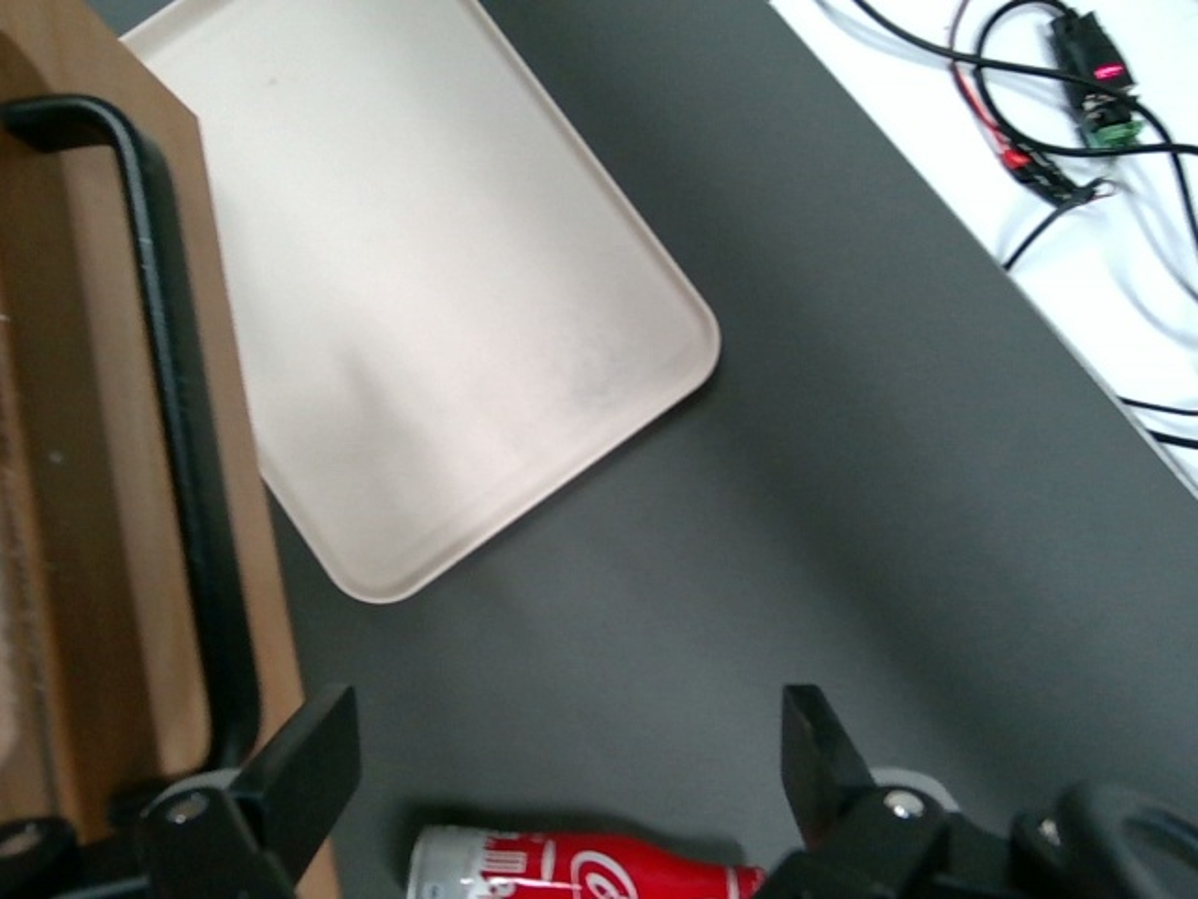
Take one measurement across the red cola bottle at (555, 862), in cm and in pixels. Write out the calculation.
Real size: about 17.1 cm
Opposite edges: (410, 862), (712, 862)
Size in the image = 712 - 410 = 302 px
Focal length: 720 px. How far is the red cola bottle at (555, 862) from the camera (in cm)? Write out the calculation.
Distance from the camera = focal length * real size / size in the image = 720 * 17.1 / 302 = 40.8 cm
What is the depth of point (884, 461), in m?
0.43
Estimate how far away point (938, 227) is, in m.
0.44
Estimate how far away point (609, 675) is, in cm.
42.4
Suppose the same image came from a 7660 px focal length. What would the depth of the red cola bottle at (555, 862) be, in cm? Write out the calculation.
Distance from the camera = focal length * real size / size in the image = 7660 * 17.1 / 302 = 433.7 cm
